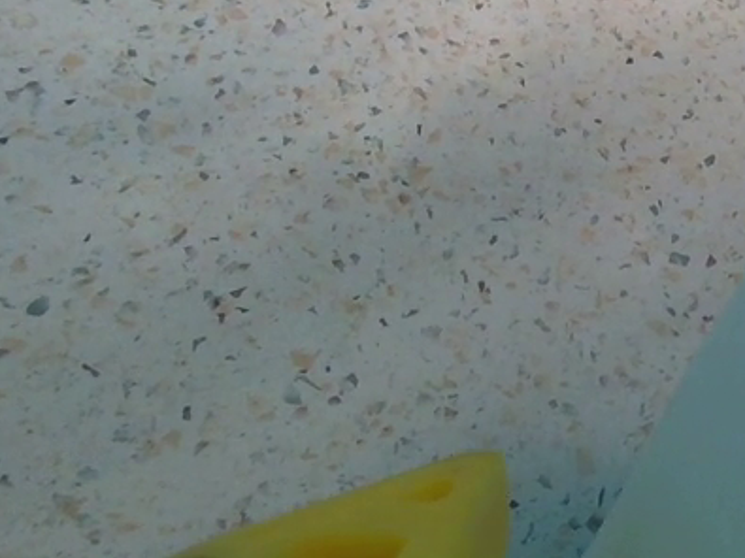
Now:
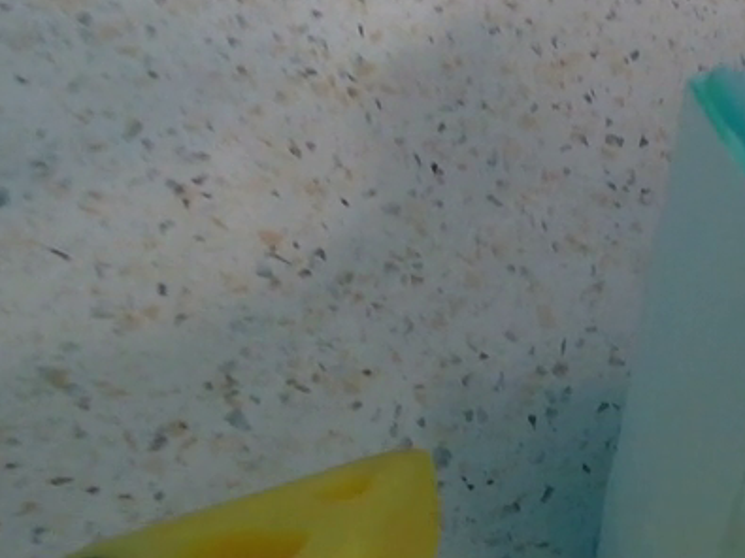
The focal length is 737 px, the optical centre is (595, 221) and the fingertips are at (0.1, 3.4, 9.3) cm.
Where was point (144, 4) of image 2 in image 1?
[204, 100]
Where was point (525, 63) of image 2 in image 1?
[589, 168]
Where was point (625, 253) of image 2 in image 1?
[678, 390]
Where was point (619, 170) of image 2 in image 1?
[681, 293]
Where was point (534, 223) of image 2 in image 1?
[582, 352]
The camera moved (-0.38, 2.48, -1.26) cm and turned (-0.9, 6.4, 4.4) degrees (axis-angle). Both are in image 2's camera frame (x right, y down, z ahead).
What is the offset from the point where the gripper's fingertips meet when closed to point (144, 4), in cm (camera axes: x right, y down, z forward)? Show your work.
Match in image 1: (204, 100)
Lens distortion: small
Without the rotation = (204, 100) rotated by (0.9, -6.4, -4.4) degrees = (81, 115)
Parallax in y = 115 - 4 = 111 px
Pixels from centre = 115 - 221 = -106 px
Depth = (focal length · move down - pixels from centre · move ahead) / parallax = (737 · 2.48 - (-106) · (-1.26)) / 111 = (1827.76 - 133.56) / 111 = 1694.2 / 111 = 15.3 cm
Right of the camera ≈ -9.5 cm
Down from the camera ≈ -4.6 cm
From the fingertips = (right, down, depth) - fingertips = (-9.5, -4.6, 15.3) - (0.1, 3.4, 9.3) = (-9.6, -8.0, 6.0) cm
Would the fingertips close on that exact spot? no
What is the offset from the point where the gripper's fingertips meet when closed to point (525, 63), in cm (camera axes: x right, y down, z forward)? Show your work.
Match in image 1: (589, 168)
Lens distortion: small
Without the rotation = (589, 168) rotated by (0.9, -6.4, -4.4) degrees = (502, 160)
Parallax in y = 160 - 63 = 97 px
Pixels from centre = 160 - 221 = -61 px
Depth = (focal length · move down - pixels from centre · move ahead) / parallax = (737 · 2.48 - (-61) · (-1.26)) / 97 = (1827.76 - 76.86) / 97 = 1750.9 / 97 = 18.1 cm
Right of the camera = (x - centre x) · depth / focal length = (525 - 595) · 18.1 / 737 = -1.7 cm
Down from the camera = (y - centre y) · depth / focal length = (63 - 221) · 18.1 / 737 = -3.9 cm
From the fingertips = (right, down, depth) - fingertips = (-1.7, -3.9, 18.1) - (0.1, 3.4, 9.3) = (-1.8, -7.3, 8.8) cm
Would the fingertips close on that exact spot? no
